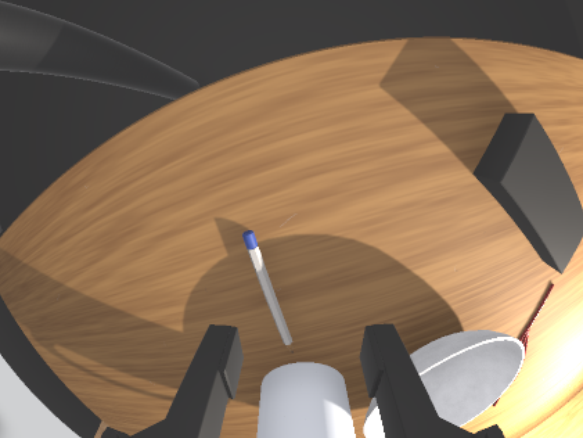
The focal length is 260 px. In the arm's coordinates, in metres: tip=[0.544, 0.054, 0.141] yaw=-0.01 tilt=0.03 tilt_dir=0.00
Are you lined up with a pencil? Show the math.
Pencil: at (266, 286)
Spot straight below the gripper: (296, 240)
Gap right in the picture ≈ -0.021 m
Gap up in the picture ≈ -0.030 m
Picture right, in the arm's axes = (cos(yaw), sin(yaw)) = (cos(-0.01), sin(-0.01)) = (1.000, -0.010)
Picture up, in the arm's axes = (-sin(yaw), cos(yaw)) = (0.010, 1.000)
Move = gap right × picture right + gap up × picture up = -0.021 × (1.000, -0.010) + (-0.030) × (0.010, 1.000) = (-0.021, -0.030) m
New position = tip + move = (0.544, 0.054) + (-0.021, -0.030) = (0.523, 0.024) m
Length of the move = √((-0.021)² + (-0.030)²) = 0.037 m
Lined up (within 0.02 m)? 0.037 ≥ 0.02, so no
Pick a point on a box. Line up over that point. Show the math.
Box: at (533, 187)
Spot straight below the gripper: (296, 240)
Gap right in the picture ≈ 0.165 m
Gap up in the picture ≈ 0.052 m
Picture right, in the arm's axes = (cos(yaw), sin(yaw)) = (cos(-0.01), sin(-0.01)) = (1.000, -0.010)
Picture up, in the arm's axes = (-sin(yaw), cos(yaw)) = (0.010, 1.000)
Move = gap right × picture right + gap up × picture up = 0.165 × (1.000, -0.010) + 0.052 × (0.010, 1.000) = (0.166, 0.050) m
New position = tip + move = (0.544, 0.054) + (0.166, 0.050) = (0.710, 0.104) m
Length of the move = √(0.166² + 0.050²) = 0.173 m
Lined up before the move (within 0.02 m)? 0.173 ≥ 0.02, so no
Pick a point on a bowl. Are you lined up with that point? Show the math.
Bowl: at (460, 376)
Spot straight below the gripper: (296, 240)
Gap right in the picture ≈ 0.190 m
Gap up in the picture ≈ -0.171 m
Picture right, in the arm's axes = (cos(yaw), sin(yaw)) = (cos(-0.01), sin(-0.01)) = (1.000, -0.010)
Picture up, in the arm's axes = (-sin(yaw), cos(yaw)) = (0.010, 1.000)
Move = gap right × picture right + gap up × picture up = 0.190 × (1.000, -0.010) + (-0.171) × (0.010, 1.000) = (0.188, -0.173) m
New position = tip + move = (0.544, 0.054) + (0.188, -0.173) = (0.732, -0.119) m
Length of the move = √(0.188² + (-0.173)²) = 0.255 m
Lined up (within 0.02 m)? 0.255 ≥ 0.02, so no
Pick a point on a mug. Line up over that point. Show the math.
Mug: at (305, 433)
Spot straight below the gripper: (296, 240)
Gap right in the picture ≈ 0.003 m
Gap up in the picture ≈ -0.118 m
Picture right, in the arm's axes = (cos(yaw), sin(yaw)) = (cos(-0.01), sin(-0.01)) = (1.000, -0.010)
Picture up, in the arm's axes = (-sin(yaw), cos(yaw)) = (0.010, 1.000)
Move = gap right × picture right + gap up × picture up = 0.003 × (1.000, -0.010) + (-0.118) × (0.010, 1.000) = (0.002, -0.118) m
New position = tip + move = (0.544, 0.054) + (0.002, -0.118) = (0.546, -0.064) m
Length of the move = √(0.002² + (-0.118)²) = 0.118 m
Lined up before the move (within 0.02 m)? 0.118 ≥ 0.02, so no
